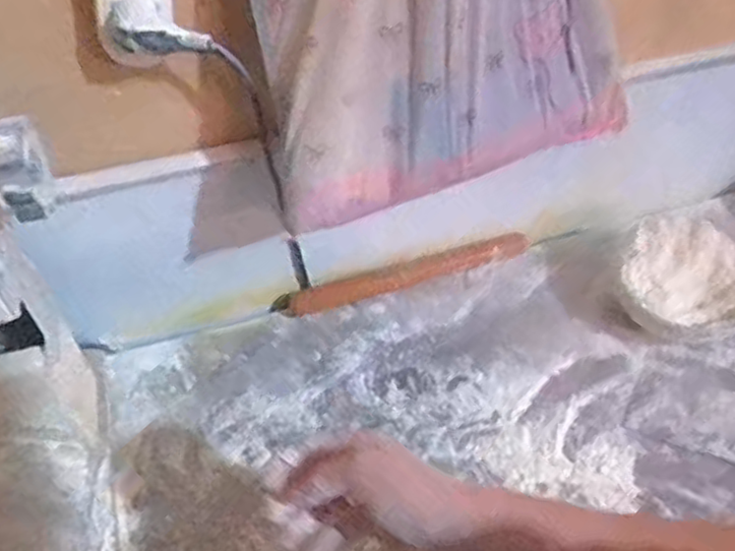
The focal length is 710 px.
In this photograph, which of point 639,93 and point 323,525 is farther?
point 639,93

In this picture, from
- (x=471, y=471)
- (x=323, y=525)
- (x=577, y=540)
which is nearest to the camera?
(x=577, y=540)

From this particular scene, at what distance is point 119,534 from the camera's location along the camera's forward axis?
62.3cm

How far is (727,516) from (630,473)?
0.089 metres

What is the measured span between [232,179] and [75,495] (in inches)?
11.74

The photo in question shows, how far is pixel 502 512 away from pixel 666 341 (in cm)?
38.7

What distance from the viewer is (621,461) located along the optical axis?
664mm

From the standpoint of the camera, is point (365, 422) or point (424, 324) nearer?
point (365, 422)

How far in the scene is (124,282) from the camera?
0.737 metres

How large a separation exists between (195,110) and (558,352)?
43.8 cm

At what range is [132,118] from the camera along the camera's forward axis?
605mm

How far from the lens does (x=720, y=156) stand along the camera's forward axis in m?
1.179

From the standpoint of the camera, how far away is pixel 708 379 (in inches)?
27.60

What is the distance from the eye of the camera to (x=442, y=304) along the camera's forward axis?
0.786 metres

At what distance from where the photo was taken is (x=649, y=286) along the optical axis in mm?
714

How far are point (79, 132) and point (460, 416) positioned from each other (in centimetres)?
43.2

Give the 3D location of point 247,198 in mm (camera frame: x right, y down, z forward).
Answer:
(-114, -73, 682)

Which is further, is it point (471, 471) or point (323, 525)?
point (471, 471)

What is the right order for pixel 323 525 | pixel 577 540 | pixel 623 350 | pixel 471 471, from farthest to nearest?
pixel 623 350 → pixel 471 471 → pixel 323 525 → pixel 577 540

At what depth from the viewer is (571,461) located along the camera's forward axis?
0.663 meters

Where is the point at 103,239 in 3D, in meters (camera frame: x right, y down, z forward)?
(-0.247, -0.034, 0.676)

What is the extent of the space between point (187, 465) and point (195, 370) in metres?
0.108

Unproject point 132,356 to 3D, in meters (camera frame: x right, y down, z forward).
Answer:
(-0.238, 0.082, 0.733)
